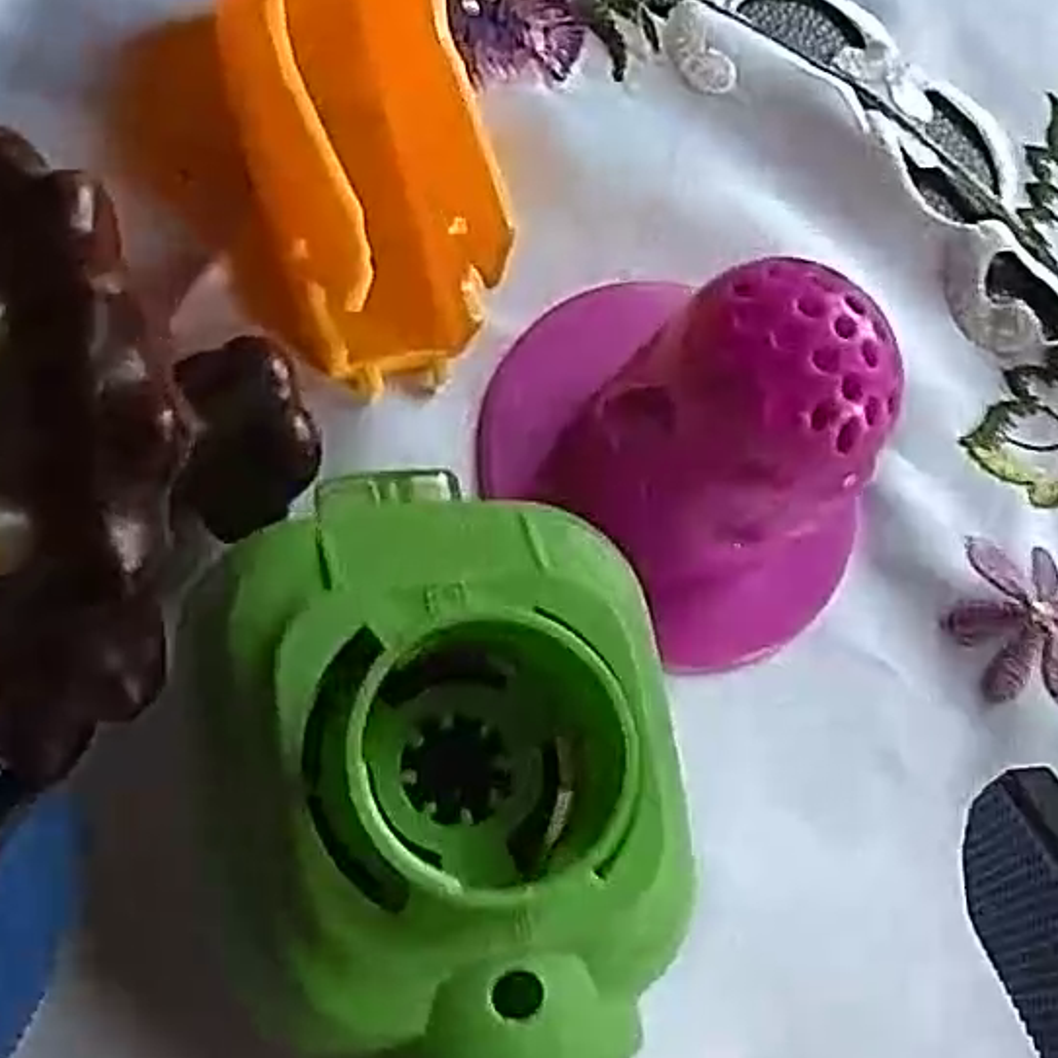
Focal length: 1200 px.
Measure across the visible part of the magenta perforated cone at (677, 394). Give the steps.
Physical span ≈ 5.4 cm
Edges: (575, 298), (848, 554)
Span in pixels = √((848 − 575)² + (554 − 298)²) = 374 px
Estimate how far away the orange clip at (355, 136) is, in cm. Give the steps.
Physical span ≈ 3.0 cm
Edges: (245, 157), (477, 115)
Span in pixels = √((477 − 245)² + (157 − 115)²) = 236 px
Distance = focal length × physical span ÷ span in pixels = 1200 × 3.0 ÷ 236 = 15.3 cm
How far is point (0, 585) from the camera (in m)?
0.092
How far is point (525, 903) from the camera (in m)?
0.102
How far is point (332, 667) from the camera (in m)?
0.105
